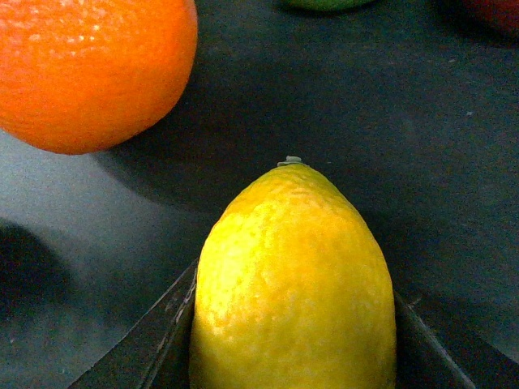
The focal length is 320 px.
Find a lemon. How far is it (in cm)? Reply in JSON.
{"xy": [292, 284], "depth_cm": 6.5}
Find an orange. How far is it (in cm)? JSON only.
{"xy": [90, 65], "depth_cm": 8.7}
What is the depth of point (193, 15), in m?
0.11
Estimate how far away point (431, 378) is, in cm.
6.9
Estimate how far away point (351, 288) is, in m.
0.07
